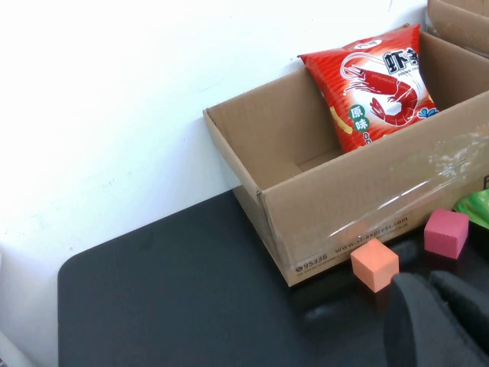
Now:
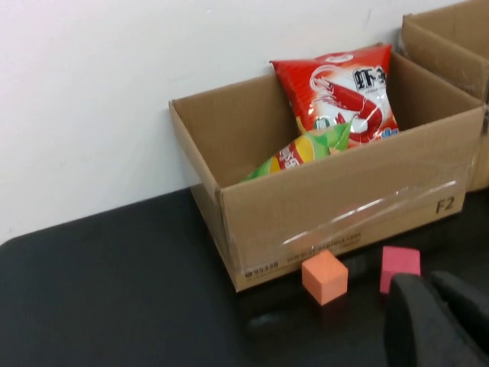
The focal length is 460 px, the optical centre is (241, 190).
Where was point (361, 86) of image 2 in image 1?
[392, 69]
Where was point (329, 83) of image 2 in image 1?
[360, 70]
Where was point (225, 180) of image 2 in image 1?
[264, 179]
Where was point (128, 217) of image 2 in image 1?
[178, 224]
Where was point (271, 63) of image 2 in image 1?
[299, 57]
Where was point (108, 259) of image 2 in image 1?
[164, 266]
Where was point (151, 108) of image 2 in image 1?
[187, 118]
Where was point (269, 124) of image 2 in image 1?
[303, 117]
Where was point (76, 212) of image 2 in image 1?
[129, 225]
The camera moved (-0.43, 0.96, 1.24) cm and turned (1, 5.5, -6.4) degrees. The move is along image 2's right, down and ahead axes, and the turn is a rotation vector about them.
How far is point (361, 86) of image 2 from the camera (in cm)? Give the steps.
Same point in image 1: (392, 69)
Lens distortion: small
Without the rotation = (392, 69) rotated by (-1, -5.5, 6.4) degrees = (356, 95)
Parallax in y = 95 − 86 = 9 px, too small to triangulate
Depth by eye ≈ 60.1 cm
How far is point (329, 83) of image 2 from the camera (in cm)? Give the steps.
Same point in image 1: (360, 70)
Lens distortion: small
Without the rotation = (360, 70) rotated by (-1, -5.5, 6.4) degrees = (325, 92)
Parallax in y = 92 − 83 = 9 px, too small to triangulate
Depth by eye ≈ 60.2 cm
